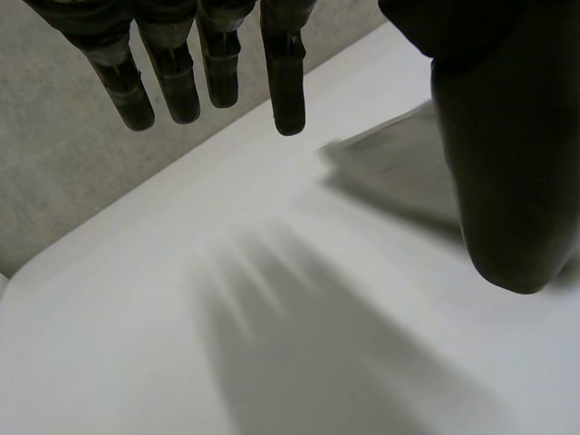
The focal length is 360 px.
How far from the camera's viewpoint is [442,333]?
0.602ft

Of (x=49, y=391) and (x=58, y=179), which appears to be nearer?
(x=49, y=391)

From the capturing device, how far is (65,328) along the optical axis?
35.4 centimetres

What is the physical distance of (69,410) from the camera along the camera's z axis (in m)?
0.261

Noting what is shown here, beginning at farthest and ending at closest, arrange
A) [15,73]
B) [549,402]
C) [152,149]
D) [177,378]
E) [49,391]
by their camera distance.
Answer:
[152,149] > [15,73] > [49,391] > [177,378] > [549,402]

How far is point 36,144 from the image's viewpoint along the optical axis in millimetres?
528

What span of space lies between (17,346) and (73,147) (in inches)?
12.22

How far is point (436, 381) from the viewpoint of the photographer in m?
0.167

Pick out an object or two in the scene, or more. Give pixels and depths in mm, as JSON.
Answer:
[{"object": "table", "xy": [137, 344], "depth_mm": 283}]

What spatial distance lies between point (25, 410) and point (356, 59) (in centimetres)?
62.7

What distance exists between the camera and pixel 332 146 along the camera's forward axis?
40.7 centimetres

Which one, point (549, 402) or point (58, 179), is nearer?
point (549, 402)

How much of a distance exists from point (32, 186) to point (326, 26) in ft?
1.895

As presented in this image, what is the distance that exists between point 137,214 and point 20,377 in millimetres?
241

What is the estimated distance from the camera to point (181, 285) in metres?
0.324

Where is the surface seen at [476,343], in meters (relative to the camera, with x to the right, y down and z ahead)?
(0.091, 0.060, 0.173)

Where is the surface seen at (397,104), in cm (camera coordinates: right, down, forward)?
(12.4, -13.6, 41.5)

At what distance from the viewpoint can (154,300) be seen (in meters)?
0.322
